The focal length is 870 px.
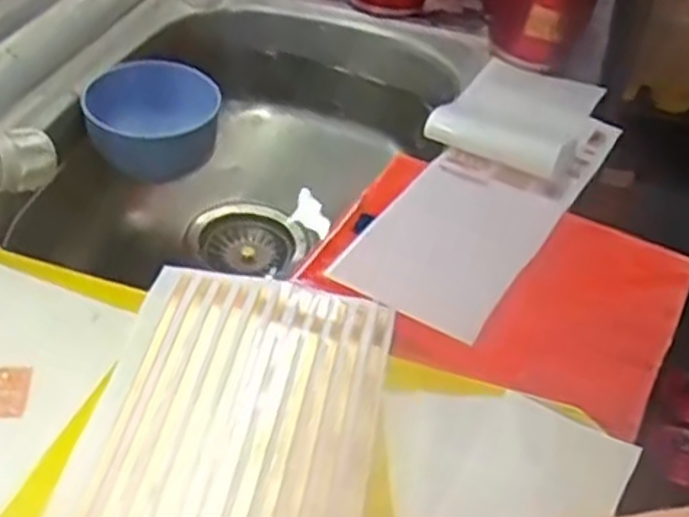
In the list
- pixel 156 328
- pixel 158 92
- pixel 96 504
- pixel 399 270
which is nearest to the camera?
pixel 96 504

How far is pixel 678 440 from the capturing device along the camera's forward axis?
3.465 ft

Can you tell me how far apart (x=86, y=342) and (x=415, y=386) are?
18.4 cm

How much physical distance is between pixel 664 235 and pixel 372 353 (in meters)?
1.790

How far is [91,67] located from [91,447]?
1.323 ft

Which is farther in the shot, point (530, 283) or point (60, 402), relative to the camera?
point (530, 283)

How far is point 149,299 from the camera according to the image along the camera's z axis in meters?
0.511

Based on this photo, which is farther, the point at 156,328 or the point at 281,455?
the point at 156,328

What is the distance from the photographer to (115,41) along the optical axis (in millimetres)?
775

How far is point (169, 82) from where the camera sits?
2.437 feet

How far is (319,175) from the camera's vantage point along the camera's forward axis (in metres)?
0.751

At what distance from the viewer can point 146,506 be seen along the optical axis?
406 millimetres

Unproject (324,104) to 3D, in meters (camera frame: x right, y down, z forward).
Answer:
(-0.021, -0.157, 0.885)

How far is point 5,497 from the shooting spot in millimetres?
414

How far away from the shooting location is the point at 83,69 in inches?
28.24

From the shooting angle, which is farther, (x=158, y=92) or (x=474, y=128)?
(x=158, y=92)

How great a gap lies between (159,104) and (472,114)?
26.4cm

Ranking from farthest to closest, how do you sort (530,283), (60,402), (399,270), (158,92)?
(158,92)
(399,270)
(530,283)
(60,402)

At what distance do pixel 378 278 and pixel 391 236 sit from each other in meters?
0.034

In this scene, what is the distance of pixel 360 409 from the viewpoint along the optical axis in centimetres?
46.1

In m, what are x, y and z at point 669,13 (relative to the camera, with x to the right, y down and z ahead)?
(0.377, -0.284, 1.035)

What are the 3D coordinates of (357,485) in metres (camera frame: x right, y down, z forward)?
(0.006, 0.113, 0.434)
